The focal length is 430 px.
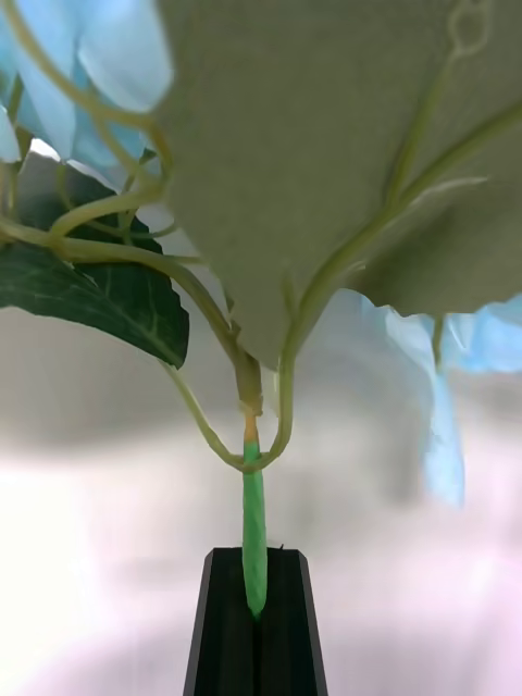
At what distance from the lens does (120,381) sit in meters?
0.117

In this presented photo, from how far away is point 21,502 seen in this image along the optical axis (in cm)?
11.2

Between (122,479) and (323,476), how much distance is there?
0.190 feet

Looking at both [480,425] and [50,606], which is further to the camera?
[480,425]

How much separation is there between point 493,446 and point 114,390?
12.0cm

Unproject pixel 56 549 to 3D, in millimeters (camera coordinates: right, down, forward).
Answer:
(-54, 54, 113)

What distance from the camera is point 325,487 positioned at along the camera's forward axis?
128 millimetres

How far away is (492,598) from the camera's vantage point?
0.453 ft

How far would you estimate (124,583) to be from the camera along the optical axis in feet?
0.382

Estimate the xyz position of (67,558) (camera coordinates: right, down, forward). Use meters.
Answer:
(-0.051, 0.057, 0.114)

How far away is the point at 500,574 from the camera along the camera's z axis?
13.9cm

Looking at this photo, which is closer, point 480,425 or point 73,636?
point 73,636

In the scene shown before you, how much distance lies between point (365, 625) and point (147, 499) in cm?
7.8

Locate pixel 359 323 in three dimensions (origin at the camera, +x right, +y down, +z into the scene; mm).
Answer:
(31, -8, 131)

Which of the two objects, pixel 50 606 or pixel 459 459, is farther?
pixel 459 459

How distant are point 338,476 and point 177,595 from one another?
0.057 metres

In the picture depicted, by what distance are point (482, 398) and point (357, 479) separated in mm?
50

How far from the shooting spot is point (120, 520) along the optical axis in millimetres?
116

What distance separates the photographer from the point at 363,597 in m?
0.129

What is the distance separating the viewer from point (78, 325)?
11.5 cm

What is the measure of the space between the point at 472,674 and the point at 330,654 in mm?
50
